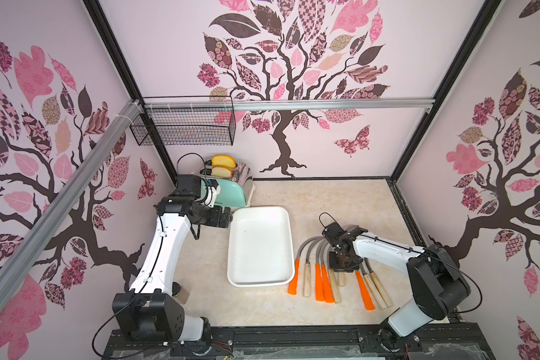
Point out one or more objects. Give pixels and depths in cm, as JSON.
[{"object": "black wire basket", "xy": [174, 131], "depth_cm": 107.8}, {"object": "small glass spice jar", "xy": [177, 291], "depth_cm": 77.4}, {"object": "black base frame", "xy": [451, 349], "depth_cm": 73.9}, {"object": "white plastic storage tray", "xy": [260, 254], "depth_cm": 94.1}, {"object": "mint green toaster", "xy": [232, 194], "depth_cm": 100.3}]
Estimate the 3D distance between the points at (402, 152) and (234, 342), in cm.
113.1
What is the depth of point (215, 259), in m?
0.956
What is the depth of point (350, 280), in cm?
88.7
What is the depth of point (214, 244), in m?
0.997
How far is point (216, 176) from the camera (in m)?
0.995
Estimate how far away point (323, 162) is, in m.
1.227
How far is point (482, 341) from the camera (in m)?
0.760
